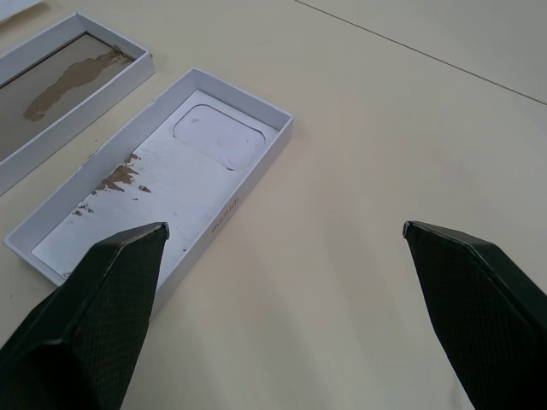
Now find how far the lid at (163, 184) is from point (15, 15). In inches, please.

About 10.1 inches.

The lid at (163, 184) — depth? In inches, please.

Somewhere near 9.9 inches.

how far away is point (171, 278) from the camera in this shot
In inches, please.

That's 7.9 inches.

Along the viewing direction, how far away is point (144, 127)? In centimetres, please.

The depth is 25.8 centimetres.

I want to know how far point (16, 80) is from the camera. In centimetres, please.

I'd say 28.8 centimetres.

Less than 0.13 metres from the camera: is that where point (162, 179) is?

Nope.

